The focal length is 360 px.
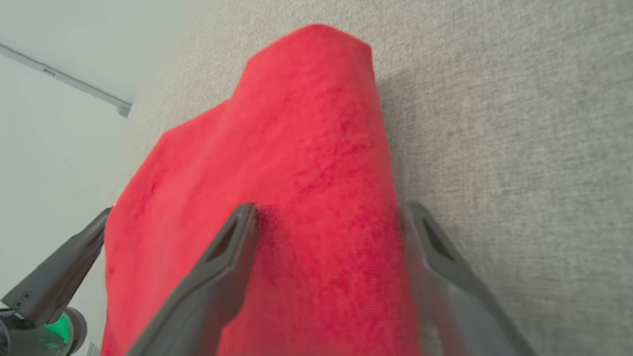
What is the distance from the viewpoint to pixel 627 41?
0.273ft

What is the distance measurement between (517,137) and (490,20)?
4.0cm

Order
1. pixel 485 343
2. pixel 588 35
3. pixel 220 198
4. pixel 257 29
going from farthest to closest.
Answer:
pixel 257 29, pixel 220 198, pixel 588 35, pixel 485 343

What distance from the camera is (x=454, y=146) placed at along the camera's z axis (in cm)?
11.0

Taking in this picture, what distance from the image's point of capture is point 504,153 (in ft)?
0.324

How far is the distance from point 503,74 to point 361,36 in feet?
0.221

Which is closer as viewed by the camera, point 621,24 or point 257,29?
point 621,24

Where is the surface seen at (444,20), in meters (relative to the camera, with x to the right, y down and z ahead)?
(0.044, -0.054, 0.124)

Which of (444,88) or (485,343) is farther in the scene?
(444,88)

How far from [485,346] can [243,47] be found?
235 mm

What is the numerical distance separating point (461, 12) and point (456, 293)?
0.093 m

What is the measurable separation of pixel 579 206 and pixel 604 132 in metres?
0.018

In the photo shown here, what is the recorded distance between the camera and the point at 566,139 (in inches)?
3.50

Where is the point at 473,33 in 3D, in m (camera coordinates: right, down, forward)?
(0.050, -0.046, 0.114)

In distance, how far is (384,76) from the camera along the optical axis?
138 millimetres

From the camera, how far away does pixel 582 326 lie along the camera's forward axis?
8.0 cm

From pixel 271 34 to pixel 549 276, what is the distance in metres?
0.194

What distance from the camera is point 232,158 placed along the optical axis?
0.413ft

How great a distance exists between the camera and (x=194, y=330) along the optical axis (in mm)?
67

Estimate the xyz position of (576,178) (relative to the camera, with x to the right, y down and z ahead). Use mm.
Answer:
(63, 0, 86)

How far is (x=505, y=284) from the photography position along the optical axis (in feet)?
0.305

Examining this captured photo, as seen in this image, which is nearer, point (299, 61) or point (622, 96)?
point (622, 96)

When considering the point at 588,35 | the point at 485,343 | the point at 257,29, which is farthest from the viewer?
the point at 257,29
